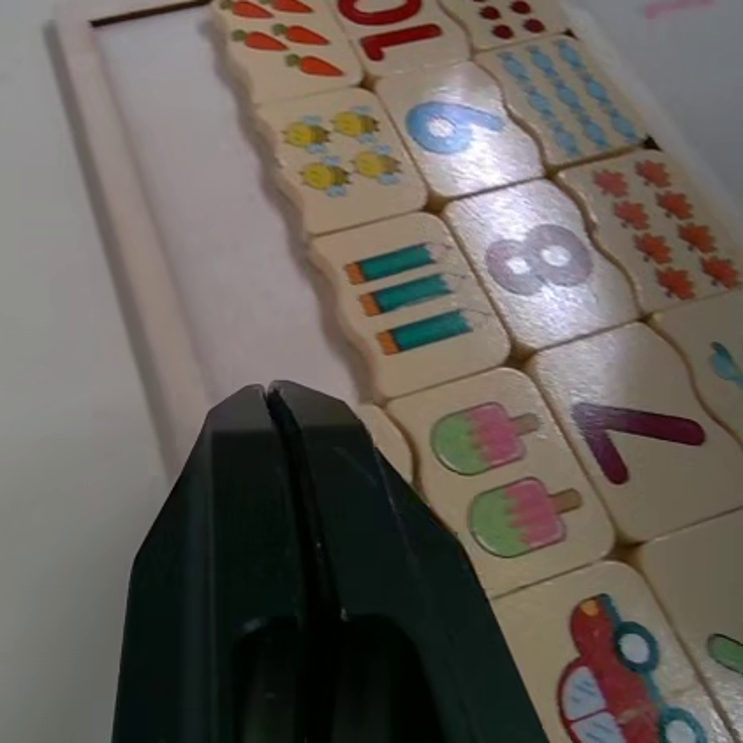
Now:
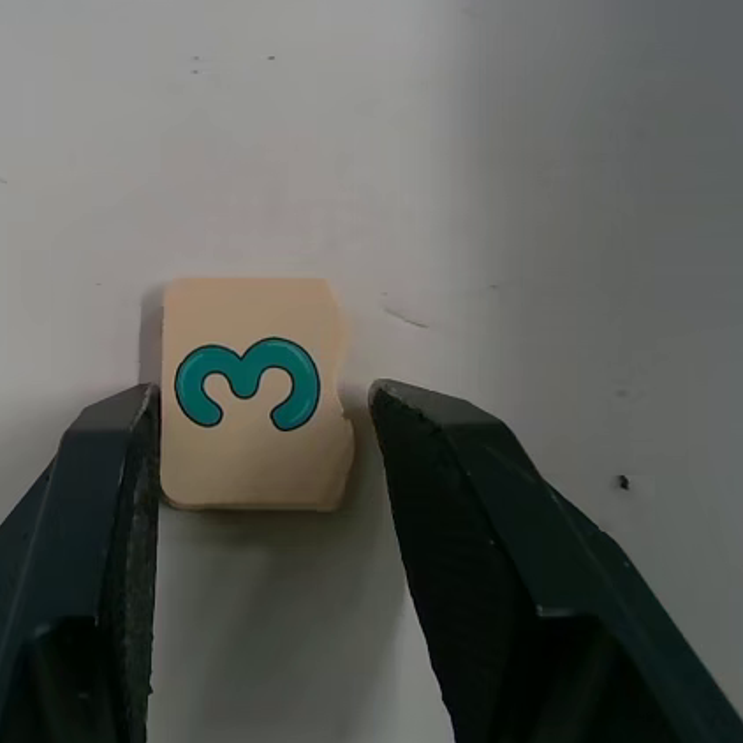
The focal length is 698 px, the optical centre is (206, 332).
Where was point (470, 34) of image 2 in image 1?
out of view
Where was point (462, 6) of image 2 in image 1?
out of view
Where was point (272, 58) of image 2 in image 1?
out of view
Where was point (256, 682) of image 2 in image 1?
out of view
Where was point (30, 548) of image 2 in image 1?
on the gripper
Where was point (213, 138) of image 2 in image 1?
out of view
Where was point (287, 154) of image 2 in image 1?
out of view
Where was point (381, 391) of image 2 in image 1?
on the gripper
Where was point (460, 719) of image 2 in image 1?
on the gripper
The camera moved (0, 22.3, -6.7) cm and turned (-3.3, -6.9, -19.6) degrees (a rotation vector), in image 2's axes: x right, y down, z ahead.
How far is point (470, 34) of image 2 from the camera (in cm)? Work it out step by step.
Same point in image 1: out of view, so can't triangulate
Depth by eye ≈ 13.4 cm
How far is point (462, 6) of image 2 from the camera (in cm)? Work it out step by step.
Same point in image 1: out of view, so can't triangulate
Depth by eye ≈ 13.7 cm
